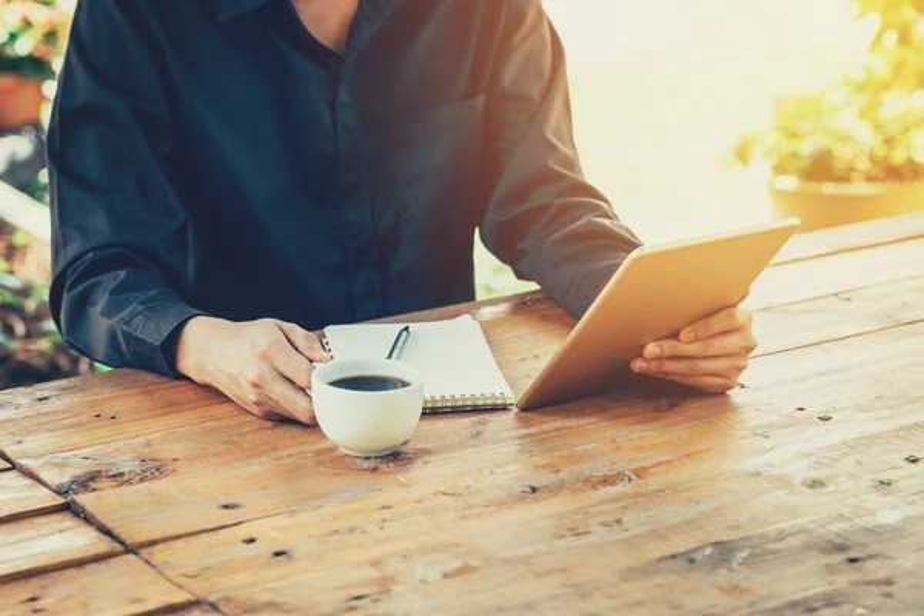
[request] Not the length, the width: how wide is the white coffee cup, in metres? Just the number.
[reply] 0.08
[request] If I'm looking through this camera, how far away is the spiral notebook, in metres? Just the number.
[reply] 1.66
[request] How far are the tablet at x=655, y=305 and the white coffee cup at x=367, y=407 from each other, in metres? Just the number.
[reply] 0.26
